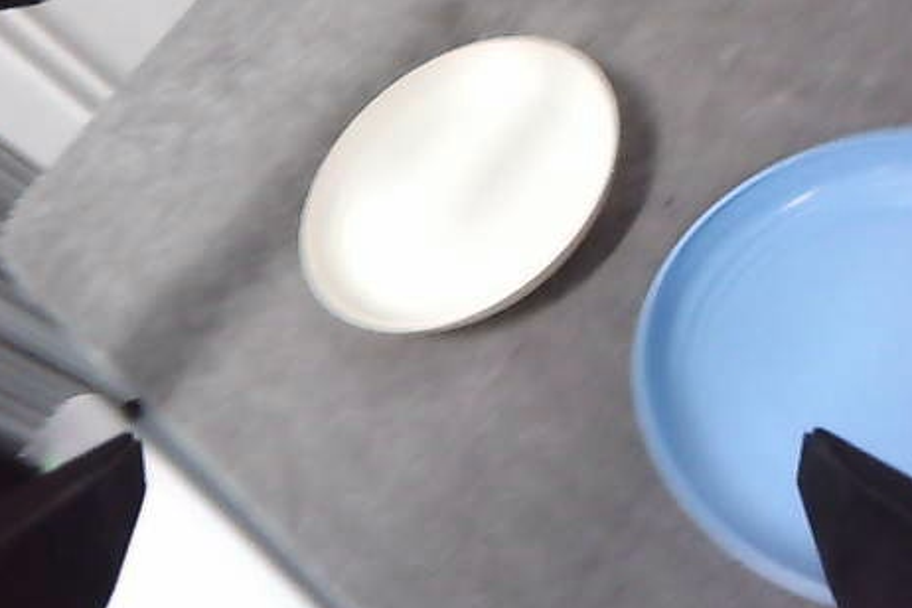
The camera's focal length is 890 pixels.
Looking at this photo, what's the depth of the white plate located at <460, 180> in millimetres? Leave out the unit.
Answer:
525
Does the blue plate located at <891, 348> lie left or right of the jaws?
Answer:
right
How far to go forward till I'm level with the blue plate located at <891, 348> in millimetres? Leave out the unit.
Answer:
211
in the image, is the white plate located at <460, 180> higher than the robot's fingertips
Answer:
yes
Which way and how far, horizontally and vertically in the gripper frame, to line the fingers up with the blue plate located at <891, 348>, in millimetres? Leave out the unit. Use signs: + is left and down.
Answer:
[-166, 94]
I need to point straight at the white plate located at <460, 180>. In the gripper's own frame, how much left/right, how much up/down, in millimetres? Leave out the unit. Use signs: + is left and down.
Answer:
[7, 82]
